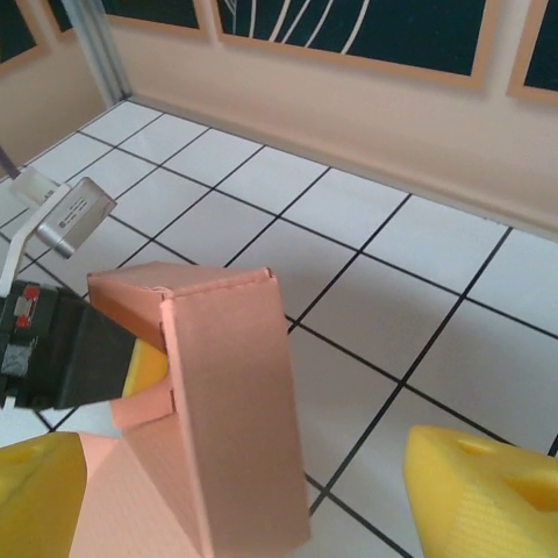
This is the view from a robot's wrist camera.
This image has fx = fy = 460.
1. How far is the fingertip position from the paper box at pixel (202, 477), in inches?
2.4
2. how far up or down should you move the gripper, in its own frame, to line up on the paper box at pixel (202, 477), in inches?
1.9 down
